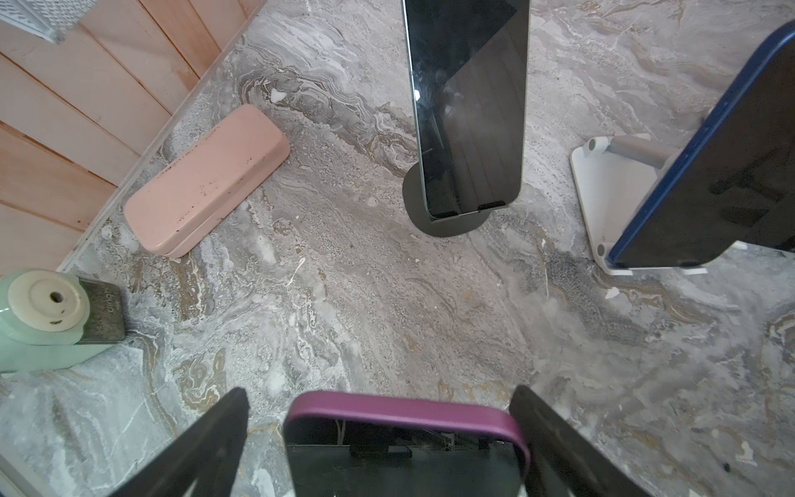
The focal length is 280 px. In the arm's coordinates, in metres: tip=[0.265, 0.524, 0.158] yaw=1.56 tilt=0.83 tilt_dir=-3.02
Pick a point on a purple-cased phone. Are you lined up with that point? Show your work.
Purple-cased phone: at (404, 456)
Going straight down, the gripper lands at: (374, 401)
Error right in the picture ≈ 0.010 m
Error up in the picture ≈ -0.011 m
Picture right, in the arm's axes = (cos(yaw), sin(yaw)) = (cos(1.56), sin(1.56)) = (0.011, 1.000)
Picture up, in the arm's axes = (-sin(yaw), cos(yaw)) = (-1.000, 0.011)
Move = error right × picture right + error up × picture up = 0.010 × (0.011, 1.000) + (-0.011) × (-1.000, 0.011) = (0.011, 0.010) m
Target = tip + move = (0.265, 0.524) + (0.011, 0.010) = (0.276, 0.534) m
Distance to move = √(0.011² + 0.010²) = 0.015 m
Lined up (within 0.02 m)? 0.015 < 0.02, so yes
